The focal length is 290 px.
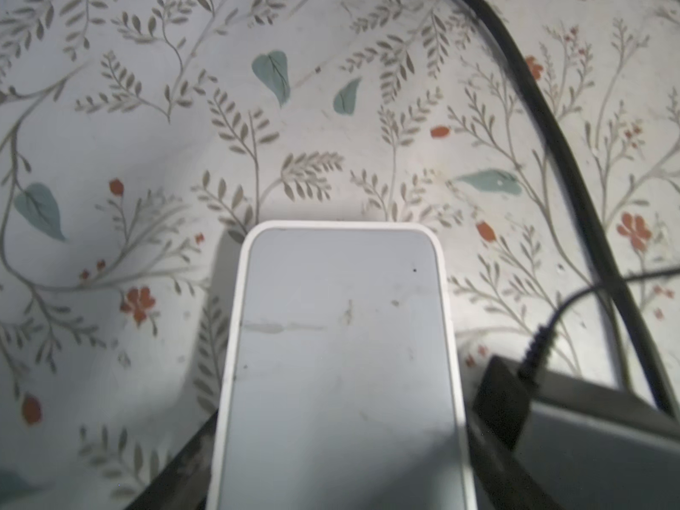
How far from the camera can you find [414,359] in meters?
0.09

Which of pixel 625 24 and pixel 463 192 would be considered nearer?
pixel 463 192

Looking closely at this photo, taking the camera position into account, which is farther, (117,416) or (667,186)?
(667,186)

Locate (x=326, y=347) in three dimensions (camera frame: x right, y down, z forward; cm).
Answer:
(-0.4, 2.6, 8.7)

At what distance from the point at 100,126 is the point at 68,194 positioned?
0.110ft

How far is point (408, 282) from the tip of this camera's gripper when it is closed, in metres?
0.05

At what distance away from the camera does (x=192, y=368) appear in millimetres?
109

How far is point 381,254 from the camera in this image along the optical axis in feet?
0.32

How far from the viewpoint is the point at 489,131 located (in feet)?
0.46

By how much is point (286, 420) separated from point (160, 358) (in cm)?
6.2

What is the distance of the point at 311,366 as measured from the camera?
0.09 m

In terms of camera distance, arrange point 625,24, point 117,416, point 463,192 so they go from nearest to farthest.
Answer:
point 117,416 → point 463,192 → point 625,24

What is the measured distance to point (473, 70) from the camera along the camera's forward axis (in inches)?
5.86

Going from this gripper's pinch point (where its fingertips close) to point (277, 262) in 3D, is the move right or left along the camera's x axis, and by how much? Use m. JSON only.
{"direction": "left", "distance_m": 0.021}

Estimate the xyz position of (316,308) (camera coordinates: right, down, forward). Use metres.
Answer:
(-0.007, 0.016, 0.091)

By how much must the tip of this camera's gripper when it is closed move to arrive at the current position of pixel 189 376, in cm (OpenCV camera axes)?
(-5.7, -0.8, 1.5)

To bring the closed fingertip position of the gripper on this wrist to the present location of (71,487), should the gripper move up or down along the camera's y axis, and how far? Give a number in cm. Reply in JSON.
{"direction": "down", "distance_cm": 2.4}

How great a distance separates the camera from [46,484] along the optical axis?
0.10 m

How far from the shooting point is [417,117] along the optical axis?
0.461 feet

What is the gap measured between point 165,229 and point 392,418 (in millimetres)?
112

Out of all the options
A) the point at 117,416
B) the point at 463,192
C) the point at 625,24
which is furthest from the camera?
the point at 625,24

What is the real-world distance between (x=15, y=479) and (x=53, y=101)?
0.15 m

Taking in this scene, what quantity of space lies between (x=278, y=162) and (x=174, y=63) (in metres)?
0.08

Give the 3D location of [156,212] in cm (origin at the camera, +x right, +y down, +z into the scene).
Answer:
(-8.0, -1.7, 12.5)

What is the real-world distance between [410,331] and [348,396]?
0.03 m

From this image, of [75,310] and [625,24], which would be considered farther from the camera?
[625,24]

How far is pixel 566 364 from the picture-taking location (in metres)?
0.11
